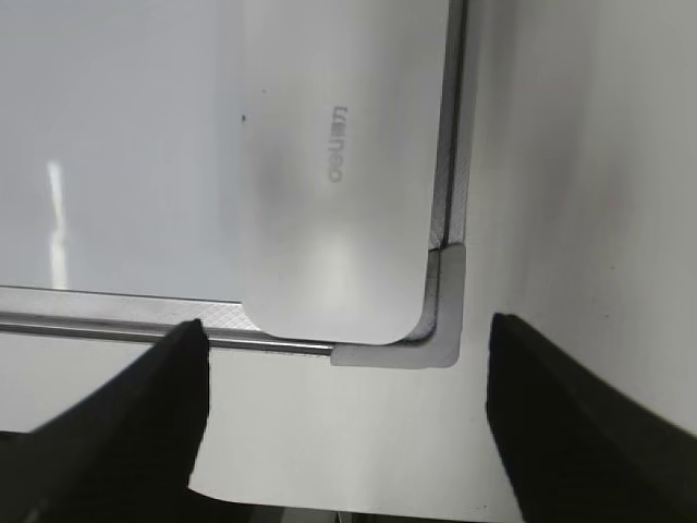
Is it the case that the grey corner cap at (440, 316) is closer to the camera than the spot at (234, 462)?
Yes.

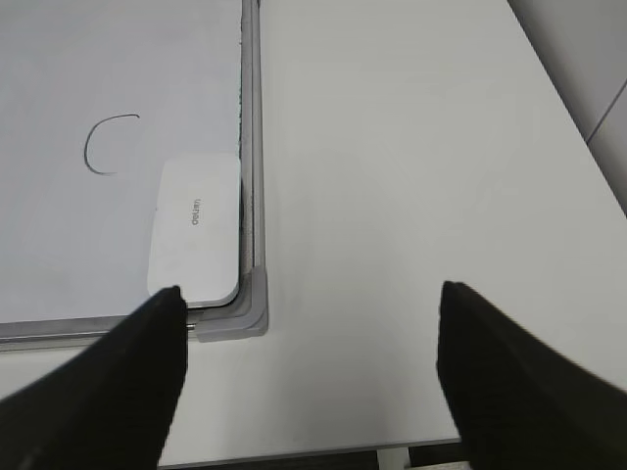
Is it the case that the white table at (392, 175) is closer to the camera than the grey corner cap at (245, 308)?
No.

